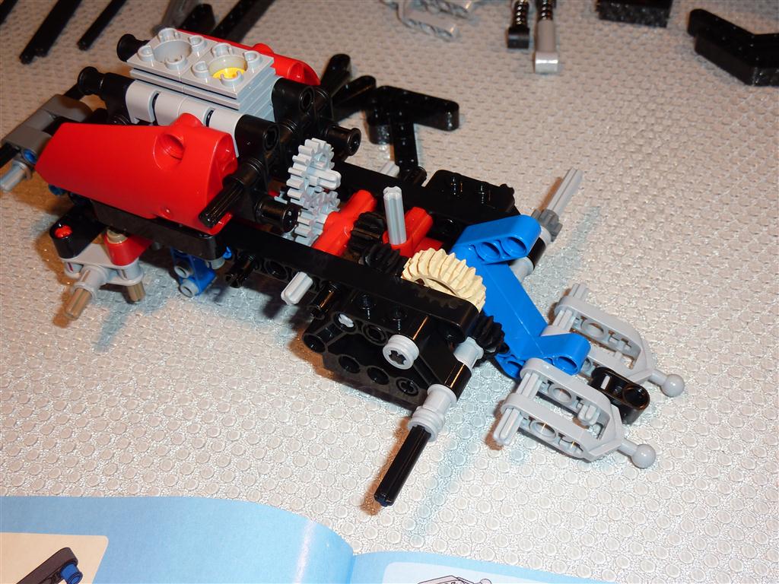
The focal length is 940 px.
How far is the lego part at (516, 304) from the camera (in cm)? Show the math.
Edges: (506, 217), (569, 374)
Actual span ≈ 4.2 cm
Span in the image = √((569 − 506)² + (374 − 217)²) = 169 px
Distance from the camera = focal length × actual span ÷ span in the image = 940 × 4.2 ÷ 169 = 23.4 cm
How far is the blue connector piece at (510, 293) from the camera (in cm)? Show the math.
Edges: (507, 217), (571, 375)
Actual span ≈ 4.2 cm
Span in the image = √((571 − 507)² + (375 − 217)²) = 170 px
Distance from the camera = focal length × actual span ÷ span in the image = 940 × 4.2 ÷ 170 = 23.2 cm
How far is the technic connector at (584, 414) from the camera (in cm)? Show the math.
Edges: (494, 425), (655, 453)
Actual span ≈ 3.9 cm
Span in the image = √((655 − 494)² + (453 − 425)²) = 163 px
Distance from the camera = focal length × actual span ÷ span in the image = 940 × 3.9 ÷ 163 = 22.5 cm
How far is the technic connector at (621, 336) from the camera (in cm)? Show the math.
Edges: (561, 298), (678, 396)
Actual span ≈ 4.0 cm
Span in the image = √((678 − 561)² + (396 − 298)²) = 153 px
Distance from the camera = focal length × actual span ÷ span in the image = 940 × 4.0 ÷ 153 = 24.6 cm
